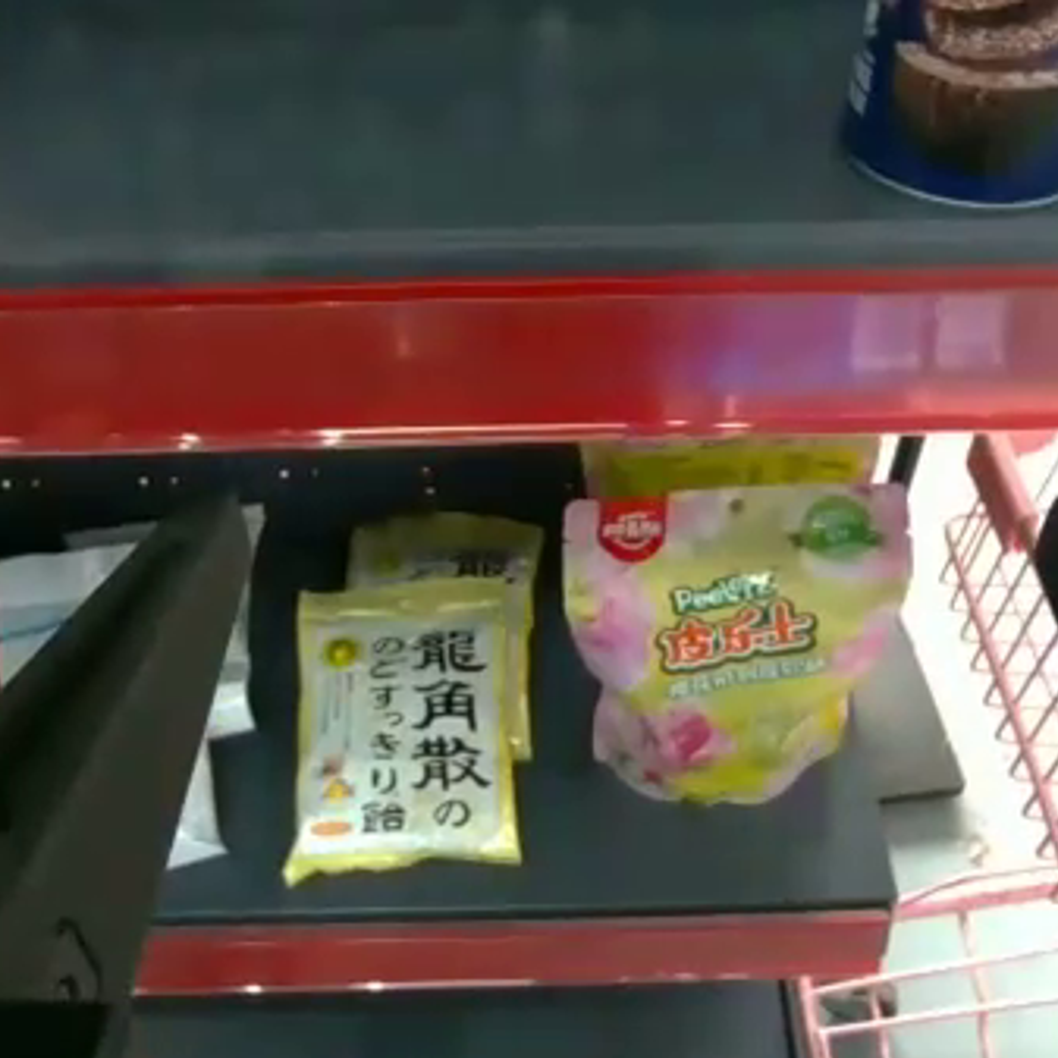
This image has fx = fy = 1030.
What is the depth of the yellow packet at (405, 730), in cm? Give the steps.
Real size ≈ 12.0 cm
Endpoints: (299, 733), (503, 728)
Size in pixels = √((503 - 299)² + (733 - 728)²) = 204 px
Distance = focal length × real size / size in pixels = 1030 × 12.0 / 204 = 60.6 cm
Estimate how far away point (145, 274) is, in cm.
24.0
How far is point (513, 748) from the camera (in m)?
0.611
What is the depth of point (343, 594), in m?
0.663
